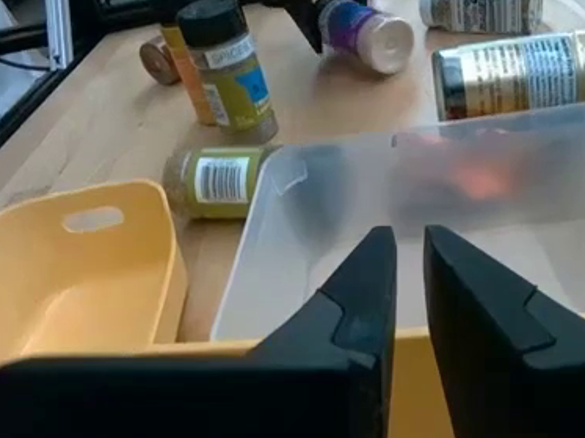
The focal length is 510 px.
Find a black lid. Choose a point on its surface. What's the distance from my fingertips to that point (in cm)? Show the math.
Where the fingertips would meet: pixel (405, 250), depth ≈ 10.9 cm
Black lid: pixel (210, 19), depth ≈ 35.9 cm
Ahead = object depth − fingertip depth = 35.9 − 10.9 = 25.0 cm
Right of the fingertips ≈ -11.3 cm
Down from the fingertips ≈ -12.0 cm
Distance = √(ahead² + right² + down²) = √(25.0² + (-11.3)² + (-12.0)²) = 29.9 cm
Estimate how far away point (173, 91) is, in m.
0.57
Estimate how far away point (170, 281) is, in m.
0.26
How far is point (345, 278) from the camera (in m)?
0.08
